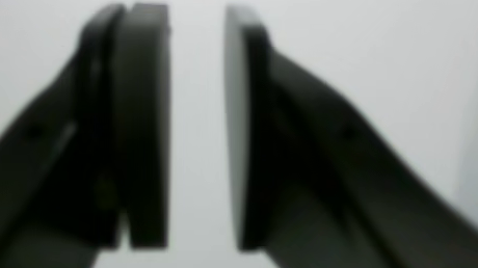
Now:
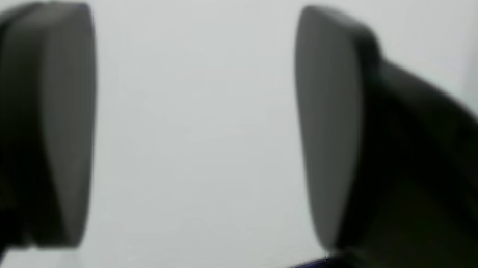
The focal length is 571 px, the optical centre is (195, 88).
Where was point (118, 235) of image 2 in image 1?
out of view
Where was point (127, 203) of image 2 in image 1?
out of view
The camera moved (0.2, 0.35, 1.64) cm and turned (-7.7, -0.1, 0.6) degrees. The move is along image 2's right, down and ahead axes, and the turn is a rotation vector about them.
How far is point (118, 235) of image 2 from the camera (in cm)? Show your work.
In image 1: out of view, so can't triangulate
Depth by eye ≈ 21.1 cm
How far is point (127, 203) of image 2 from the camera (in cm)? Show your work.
In image 1: out of view, so can't triangulate
Depth by eye ≈ 21.1 cm
